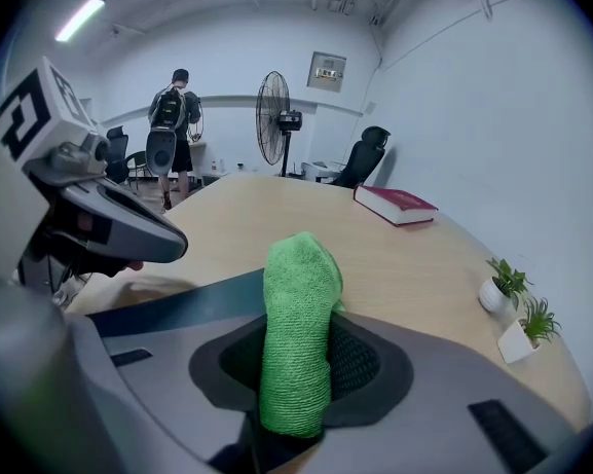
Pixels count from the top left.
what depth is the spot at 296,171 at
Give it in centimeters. 235
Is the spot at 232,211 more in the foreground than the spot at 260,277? No.
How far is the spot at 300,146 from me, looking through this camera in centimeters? 215
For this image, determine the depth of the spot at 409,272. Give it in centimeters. 21
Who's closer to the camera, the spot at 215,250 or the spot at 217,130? spot at 215,250
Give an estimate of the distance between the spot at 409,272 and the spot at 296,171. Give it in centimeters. 241
